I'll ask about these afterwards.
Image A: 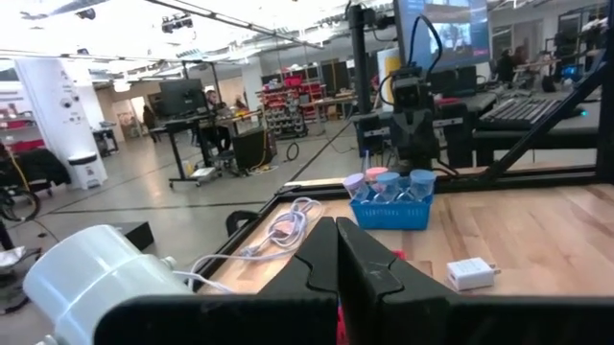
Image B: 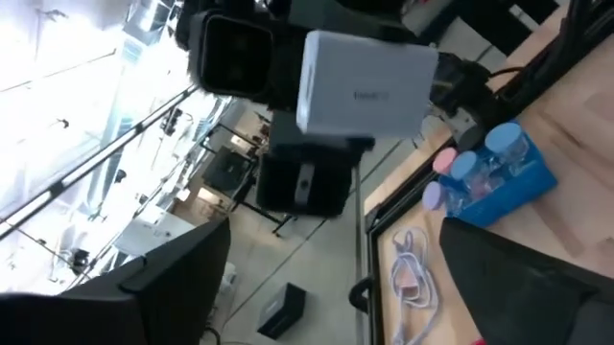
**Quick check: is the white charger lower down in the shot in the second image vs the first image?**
no

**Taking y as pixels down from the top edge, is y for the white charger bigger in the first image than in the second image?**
yes

